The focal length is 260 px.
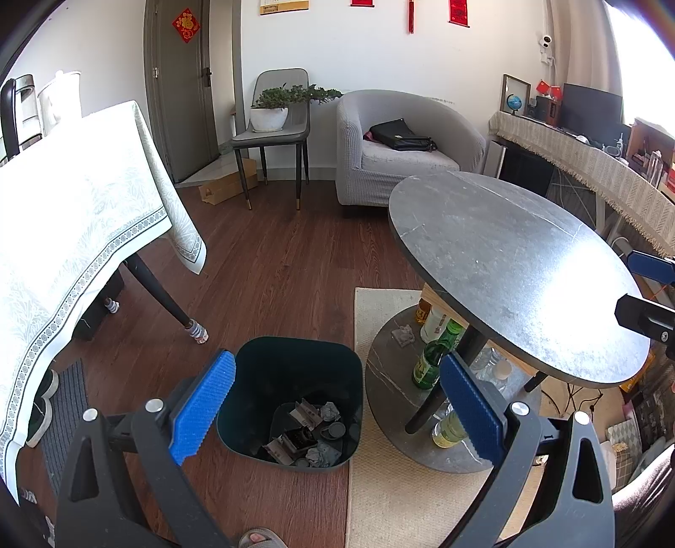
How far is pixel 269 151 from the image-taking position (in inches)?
64.15

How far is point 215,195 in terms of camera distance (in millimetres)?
1495

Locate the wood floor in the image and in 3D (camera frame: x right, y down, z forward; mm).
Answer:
[274,261], at (-254, -73, 1072)

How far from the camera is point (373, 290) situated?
94.9cm

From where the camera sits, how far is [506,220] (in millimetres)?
315

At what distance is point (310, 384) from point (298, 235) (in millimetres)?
808

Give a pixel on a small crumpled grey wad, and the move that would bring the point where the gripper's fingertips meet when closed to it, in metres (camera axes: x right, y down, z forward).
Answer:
(403, 335), offset (0.173, 0.108, 0.501)

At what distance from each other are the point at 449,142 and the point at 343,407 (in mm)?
1304

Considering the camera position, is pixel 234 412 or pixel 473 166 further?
pixel 473 166

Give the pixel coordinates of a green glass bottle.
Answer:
(430, 358)

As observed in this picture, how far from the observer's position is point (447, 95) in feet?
4.159

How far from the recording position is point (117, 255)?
0.351 meters

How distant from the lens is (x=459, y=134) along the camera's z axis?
103.8 centimetres

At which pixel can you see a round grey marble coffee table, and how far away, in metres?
[506,261], 0.239 metres

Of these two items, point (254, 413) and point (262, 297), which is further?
point (262, 297)

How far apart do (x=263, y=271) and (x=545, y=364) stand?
0.996 metres

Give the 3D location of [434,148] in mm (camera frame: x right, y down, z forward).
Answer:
(545, -719, 1216)

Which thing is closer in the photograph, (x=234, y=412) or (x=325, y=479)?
(x=234, y=412)

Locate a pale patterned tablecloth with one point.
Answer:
(76, 219)

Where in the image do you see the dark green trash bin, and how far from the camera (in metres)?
[291,358], 0.492 metres

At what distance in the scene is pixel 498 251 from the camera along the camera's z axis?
0.837ft

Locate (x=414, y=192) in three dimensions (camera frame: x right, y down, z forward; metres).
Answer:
(0.119, -0.130, 0.360)

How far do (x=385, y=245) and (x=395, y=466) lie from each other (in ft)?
2.985
